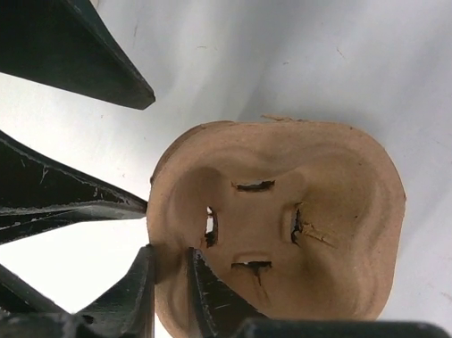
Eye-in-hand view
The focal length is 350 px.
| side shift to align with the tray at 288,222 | 6.0 centimeters right |
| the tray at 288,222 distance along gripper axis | 2.8 centimeters |
